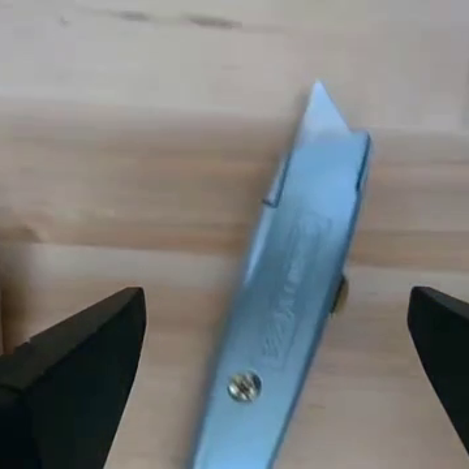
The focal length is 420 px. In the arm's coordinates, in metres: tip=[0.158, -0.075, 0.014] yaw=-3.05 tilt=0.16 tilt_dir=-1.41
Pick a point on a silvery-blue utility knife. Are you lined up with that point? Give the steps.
Silvery-blue utility knife: at (280, 306)
Where the gripper would land: (277, 285)
Offset right in the image ≈ 0.000 m
Offset up in the image ≈ -0.006 m
Image right, in the arm's axes = (cos(yaw), sin(yaw)) = (cos(-3.05), sin(-3.05)) = (-0.996, -0.091)
Image up, in the arm's axes = (-sin(yaw), cos(yaw)) = (0.091, -0.996)
Move = offset right × image right + offset up × image up = 0.000 × (-0.996, -0.091) + (-0.006) × (0.091, -0.996) = (-0.001, 0.006) m
Target = tip + move = (0.158, -0.075) + (-0.001, 0.006) = (0.157, -0.069) m
Length of the move = √((-0.001)² + 0.006²) = 0.006 m
Lined up (within 0.02 m)? 0.006 < 0.02, so yes
